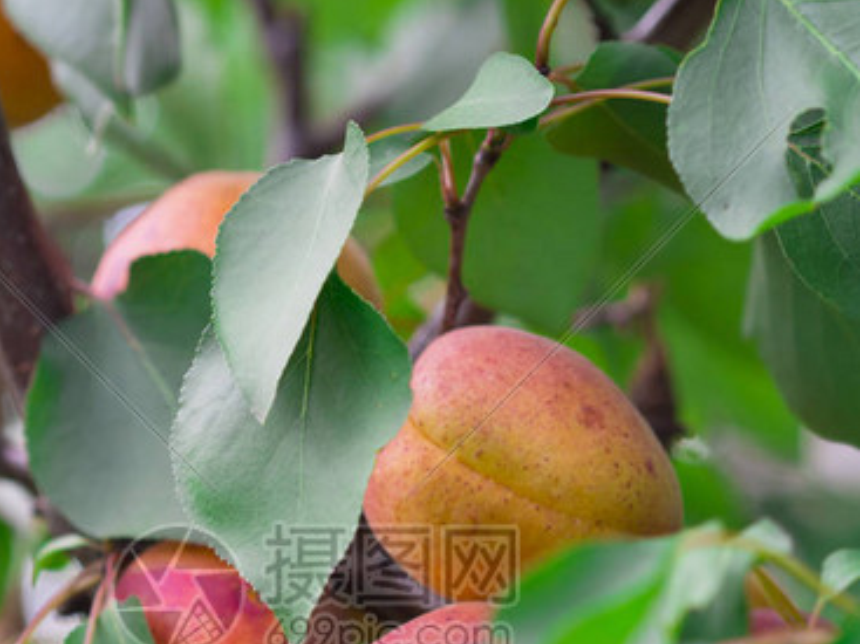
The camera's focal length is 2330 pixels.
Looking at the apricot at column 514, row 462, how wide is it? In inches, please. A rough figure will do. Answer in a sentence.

Width-wise, the apricot at column 514, row 462 comes in at 2 inches.

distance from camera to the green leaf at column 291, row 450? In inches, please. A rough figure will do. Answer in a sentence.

From the viewpoint of this photo, the green leaf at column 291, row 450 is 14 inches away.

